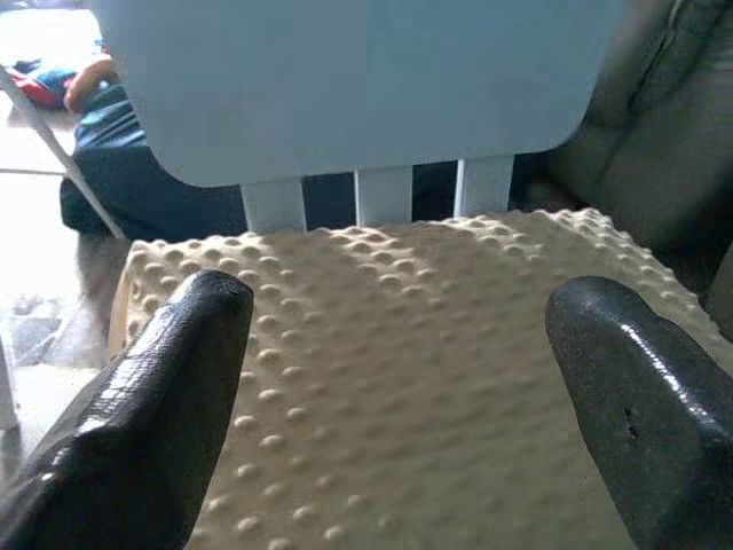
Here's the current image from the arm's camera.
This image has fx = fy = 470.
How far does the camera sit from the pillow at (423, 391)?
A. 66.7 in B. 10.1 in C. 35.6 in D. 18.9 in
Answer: B. 10.1 in
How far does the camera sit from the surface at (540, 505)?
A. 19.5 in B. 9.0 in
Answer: B. 9.0 in
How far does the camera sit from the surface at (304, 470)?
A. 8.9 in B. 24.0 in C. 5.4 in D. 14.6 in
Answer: A. 8.9 in
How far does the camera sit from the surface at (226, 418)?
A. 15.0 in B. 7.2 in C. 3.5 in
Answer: C. 3.5 in
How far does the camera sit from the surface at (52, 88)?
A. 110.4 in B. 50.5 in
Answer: B. 50.5 in
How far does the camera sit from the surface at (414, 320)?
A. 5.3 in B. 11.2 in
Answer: B. 11.2 in
